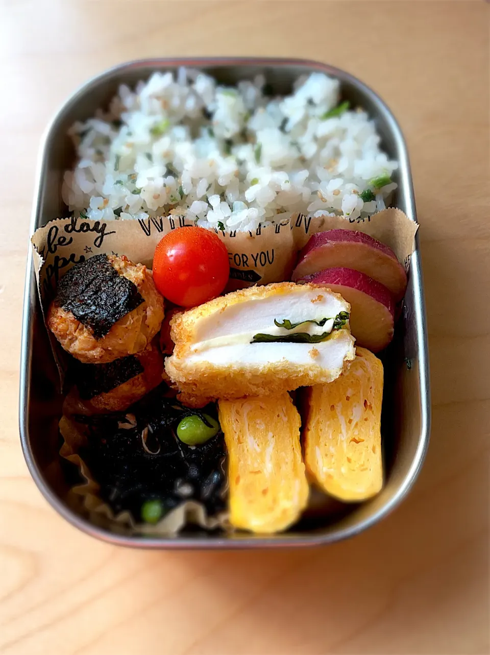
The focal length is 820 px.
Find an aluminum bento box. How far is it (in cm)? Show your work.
Position in the image: (396, 356)
Endpoints: (95, 78), (344, 536)
Span in the image = sqrt((344 - 95)**2 + (536 - 78)**2) = 521 px
Real span ~ 16.5 cm
Distance = focal length * real span / span in the image = 820 * 16.5 / 521 = 26.0 cm
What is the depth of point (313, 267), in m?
0.269
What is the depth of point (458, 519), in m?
0.261
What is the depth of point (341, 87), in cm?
31.4
